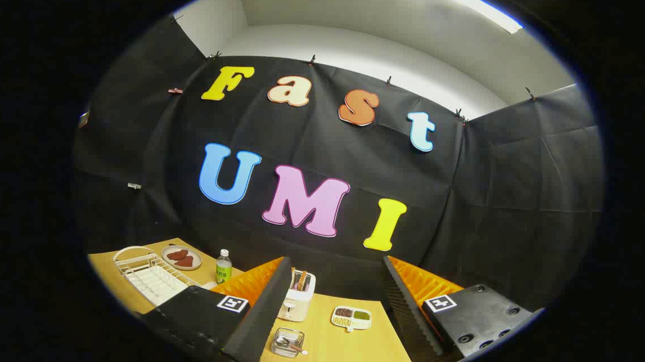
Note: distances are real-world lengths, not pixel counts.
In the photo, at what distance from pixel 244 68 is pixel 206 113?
410mm

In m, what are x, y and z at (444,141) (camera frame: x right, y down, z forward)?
(0.739, -0.286, 0.923)

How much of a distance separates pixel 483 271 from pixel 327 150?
3.512 feet

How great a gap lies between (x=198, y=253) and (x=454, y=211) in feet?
4.62

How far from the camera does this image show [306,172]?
0.84 meters

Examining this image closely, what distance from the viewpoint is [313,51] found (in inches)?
37.65

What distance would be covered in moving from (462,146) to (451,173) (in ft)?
0.81

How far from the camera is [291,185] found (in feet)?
2.71

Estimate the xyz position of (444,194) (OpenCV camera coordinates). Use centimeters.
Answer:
(70.1, 9.0, 89.7)

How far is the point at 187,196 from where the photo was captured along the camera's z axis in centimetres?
78.6

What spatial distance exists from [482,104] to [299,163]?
1696 mm

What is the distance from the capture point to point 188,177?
2.607ft

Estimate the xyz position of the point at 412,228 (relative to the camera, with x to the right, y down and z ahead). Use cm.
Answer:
(47.3, 29.1, 86.7)

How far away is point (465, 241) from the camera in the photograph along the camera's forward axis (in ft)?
2.35

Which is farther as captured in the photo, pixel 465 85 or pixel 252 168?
pixel 465 85

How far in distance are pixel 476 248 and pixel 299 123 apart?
117.8 centimetres

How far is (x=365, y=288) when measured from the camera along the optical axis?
0.83 meters

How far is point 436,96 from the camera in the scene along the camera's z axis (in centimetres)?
98.6

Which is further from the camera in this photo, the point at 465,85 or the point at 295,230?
the point at 465,85

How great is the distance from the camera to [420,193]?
882 mm

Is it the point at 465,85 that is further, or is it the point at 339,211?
the point at 465,85
